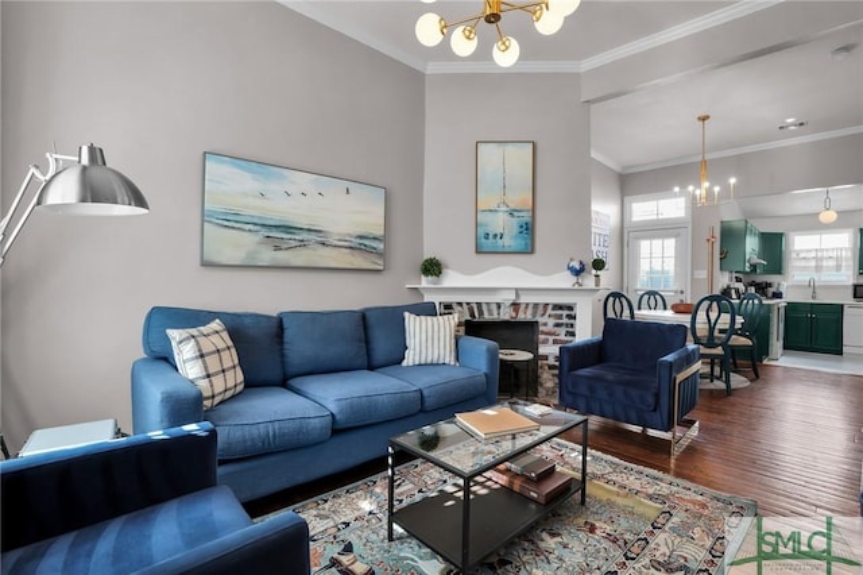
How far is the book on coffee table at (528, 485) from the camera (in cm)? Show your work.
Opposite edges: (485, 475), (571, 484)
Physical size ≈ 39.0 cm
Size in the image = √((571 - 485)² + (484 - 475)²) = 86 px
Focal length ≈ 430 px
Depth = focal length × physical size / size in the image = 430 × 39.0 / 86 = 195.0 cm
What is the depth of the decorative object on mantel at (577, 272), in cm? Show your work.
Opposite edges: (576, 258), (576, 286)
Physical size ≈ 25.2 cm
Size in the image = 286 - 258 = 28 px
Depth = focal length × physical size / size in the image = 430 × 25.2 / 28 = 387.0 cm
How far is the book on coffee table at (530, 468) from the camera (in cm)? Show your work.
Opposite edges: (505, 463), (555, 468)
Physical size ≈ 23.5 cm
Size in the image = √((555 - 505)² + (468 - 463)²) = 50 px
Depth = focal length × physical size / size in the image = 430 × 23.5 / 50 = 202.1 cm
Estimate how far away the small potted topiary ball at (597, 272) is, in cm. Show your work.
Opposite edges: (598, 256), (598, 287)
Physical size ≈ 27.0 cm
Size in the image = 287 - 256 = 31 px
Depth = focal length × physical size / size in the image = 430 × 27.0 / 31 = 374.5 cm
